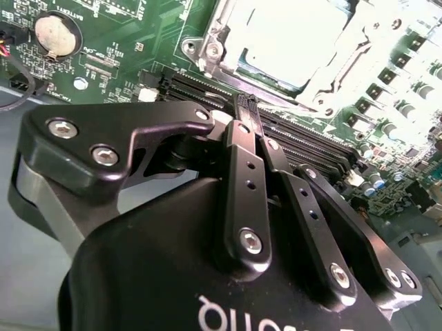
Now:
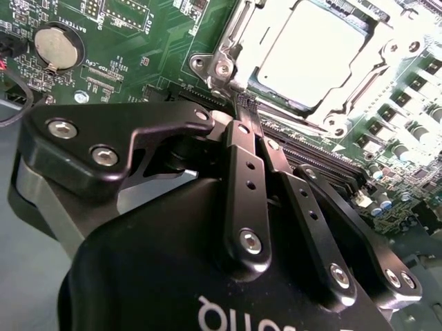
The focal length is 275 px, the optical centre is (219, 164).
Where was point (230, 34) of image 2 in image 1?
[218, 17]
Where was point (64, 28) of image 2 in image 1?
[62, 16]
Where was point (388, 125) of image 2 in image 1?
[376, 103]
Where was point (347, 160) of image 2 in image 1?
[339, 140]
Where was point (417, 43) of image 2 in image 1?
[399, 20]
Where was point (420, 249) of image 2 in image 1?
[414, 227]
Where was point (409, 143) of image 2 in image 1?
[399, 121]
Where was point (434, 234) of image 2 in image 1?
[426, 212]
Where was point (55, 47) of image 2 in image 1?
[54, 34]
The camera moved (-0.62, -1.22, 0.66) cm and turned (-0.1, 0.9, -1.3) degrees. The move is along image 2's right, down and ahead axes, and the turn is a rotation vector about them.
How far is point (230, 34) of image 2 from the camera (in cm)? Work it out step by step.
In image 1: (218, 17)
Lens distortion: small
With the camera's turn undone = (218, 17) rotated by (0.1, -0.9, 1.3) degrees = (217, 16)
Parallax in y = 16 - 34 = -18 px
Pixels from centre = 16 - 164 = -148 px
Depth = (focal length * move down - pixels from centre * move ahead) / parallax = (275 * (-1.22) - (-148) * 0.66) / (-18) = (-335.5 - (-97.68)) / (-18) = -237.82 / (-18) = 13.2 cm
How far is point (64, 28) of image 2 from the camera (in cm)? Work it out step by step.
In image 1: (62, 16)
Lens distortion: small
With the camera's turn undone = (62, 16) rotated by (0.1, -0.9, 1.3) degrees = (60, 10)
Parallax in y = 10 - 28 = -18 px
Pixels from centre = 10 - 164 = -154 px
Depth = (focal length * move down - pixels from centre * move ahead) / parallax = (275 * (-1.22) - (-154) * 0.66) / (-18) = (-335.5 - (-101.64)) / (-18) = -233.86 / (-18) = 13.0 cm
